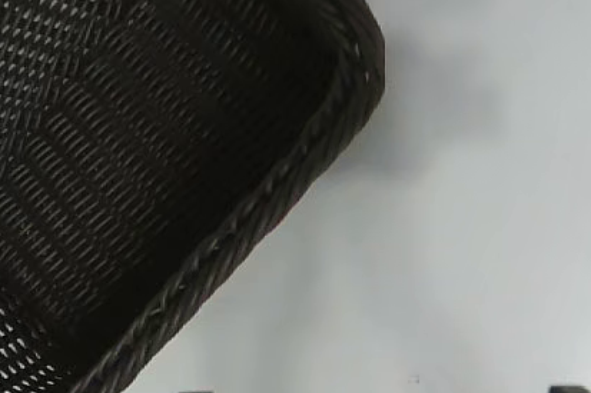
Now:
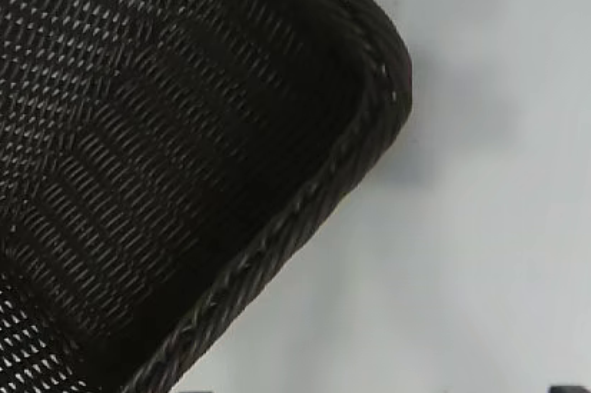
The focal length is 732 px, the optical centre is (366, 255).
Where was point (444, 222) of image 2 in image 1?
[419, 210]
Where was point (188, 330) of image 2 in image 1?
[156, 314]
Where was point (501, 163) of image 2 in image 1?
[476, 152]
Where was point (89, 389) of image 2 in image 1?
[57, 373]
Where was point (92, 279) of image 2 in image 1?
[60, 262]
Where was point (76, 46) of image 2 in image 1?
[43, 22]
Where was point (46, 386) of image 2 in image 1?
[13, 370]
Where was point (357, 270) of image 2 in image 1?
[331, 258]
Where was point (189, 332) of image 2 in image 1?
[158, 315]
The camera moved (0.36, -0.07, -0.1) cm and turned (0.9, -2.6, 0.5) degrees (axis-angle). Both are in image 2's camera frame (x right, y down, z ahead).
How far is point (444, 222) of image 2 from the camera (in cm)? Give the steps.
Same point in image 1: (419, 210)
Lens distortion: small
Without the rotation = (419, 210) rotated by (-0.9, 2.6, -0.5) degrees = (452, 221)
Shift in x = 452 − 444 = 8 px, too small to triangulate
Depth by eye ≈ 37.3 cm
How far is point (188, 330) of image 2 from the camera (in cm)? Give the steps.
Same point in image 1: (156, 314)
Lens distortion: small
Without the rotation = (156, 314) rotated by (-0.9, 2.6, -0.5) degrees = (192, 326)
Shift in x = 192 − 188 = 4 px, too small to triangulate
Depth by eye ≈ 29.7 cm
